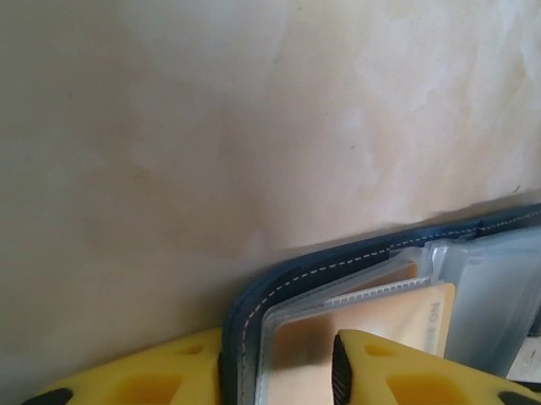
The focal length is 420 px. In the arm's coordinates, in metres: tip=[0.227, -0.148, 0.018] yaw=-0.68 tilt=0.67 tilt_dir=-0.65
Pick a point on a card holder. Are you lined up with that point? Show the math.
Card holder: at (374, 254)
Spot straight below the gripper: (285, 347)
Error right in the picture: about 0.030 m
Error up in the picture: about 0.012 m
Picture right, in the arm's axes = (cos(yaw), sin(yaw)) = (cos(-0.68), sin(-0.68)) = (0.778, -0.629)
Picture up, in the arm's axes = (-sin(yaw), cos(yaw)) = (0.629, 0.778)
Move = error right * picture right + error up * picture up = 0.030 * (0.778, -0.629) + 0.012 * (0.629, 0.778) = (0.031, -0.010) m
Target = tip + move = (0.227, -0.148) + (0.031, -0.010) = (0.258, -0.158) m
Length of the move = sqrt(0.031^2 + (-0.010)^2) = 0.033 m
Lined up (within 0.02 m)? 0.033 >= 0.02, so no
